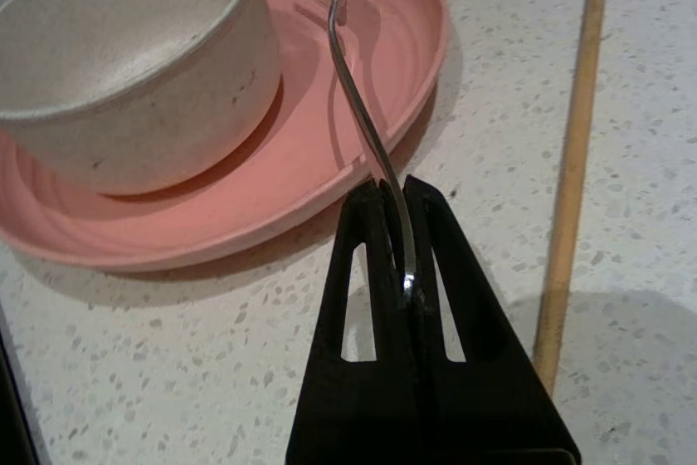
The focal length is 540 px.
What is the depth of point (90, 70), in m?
0.233
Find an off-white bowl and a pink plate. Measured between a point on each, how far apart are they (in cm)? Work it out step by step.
Off-white bowl: pixel (134, 52), depth ≈ 24.1 cm
Pink plate: pixel (177, 227), depth ≈ 19.8 cm
Offset across the image ≈ 8.4 cm
Depth offset = 24.1 − 19.8 = 4.3 cm
Total distance = √(offset across the image² + depth offset²) = √(8.4² + 4.3²) = 9.4 cm
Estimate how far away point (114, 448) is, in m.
0.158
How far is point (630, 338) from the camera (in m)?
0.142
